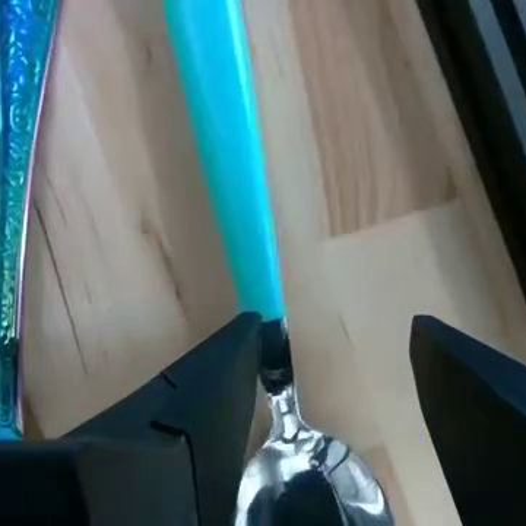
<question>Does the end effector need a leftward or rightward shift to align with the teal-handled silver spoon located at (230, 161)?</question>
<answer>Left</answer>
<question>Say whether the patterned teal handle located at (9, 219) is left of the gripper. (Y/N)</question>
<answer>Y</answer>
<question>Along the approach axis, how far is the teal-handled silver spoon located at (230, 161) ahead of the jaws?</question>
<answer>1.3 cm</answer>
